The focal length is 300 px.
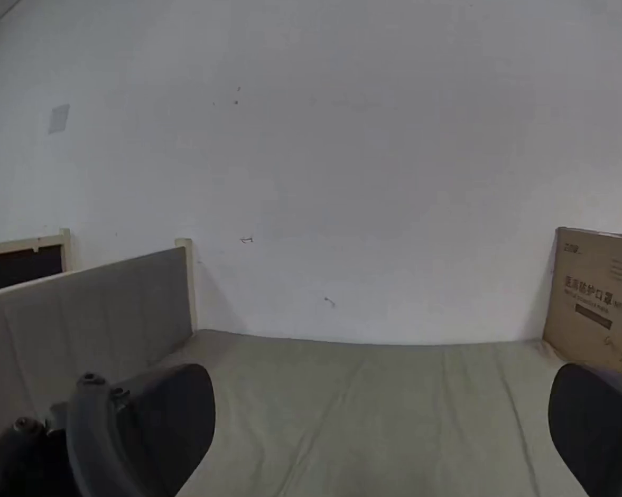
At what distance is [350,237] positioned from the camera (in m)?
1.095

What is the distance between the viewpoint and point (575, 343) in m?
0.762

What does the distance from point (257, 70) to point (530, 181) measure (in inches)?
46.66

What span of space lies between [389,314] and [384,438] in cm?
55.8

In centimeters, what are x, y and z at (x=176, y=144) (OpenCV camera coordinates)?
(-59.7, -42.5, 118.8)

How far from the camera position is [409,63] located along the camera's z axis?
0.949 meters

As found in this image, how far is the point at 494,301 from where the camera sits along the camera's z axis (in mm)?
1021

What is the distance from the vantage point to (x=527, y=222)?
946 millimetres

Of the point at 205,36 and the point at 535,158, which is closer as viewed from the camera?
the point at 535,158

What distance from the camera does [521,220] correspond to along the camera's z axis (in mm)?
950

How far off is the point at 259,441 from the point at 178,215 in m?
0.944

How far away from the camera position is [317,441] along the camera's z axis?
615 mm

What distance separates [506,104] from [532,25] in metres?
0.459

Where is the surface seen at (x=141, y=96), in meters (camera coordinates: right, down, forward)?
(-0.855, -0.687, 1.201)

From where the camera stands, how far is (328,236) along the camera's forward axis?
1.111 m

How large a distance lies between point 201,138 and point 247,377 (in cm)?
92.0

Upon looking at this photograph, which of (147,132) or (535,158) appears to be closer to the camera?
(535,158)

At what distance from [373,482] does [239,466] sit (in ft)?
0.900

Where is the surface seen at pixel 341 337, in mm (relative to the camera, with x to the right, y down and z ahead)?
(110, 353, 1161)

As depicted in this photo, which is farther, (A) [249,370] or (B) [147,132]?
(B) [147,132]

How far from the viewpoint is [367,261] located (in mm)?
1096
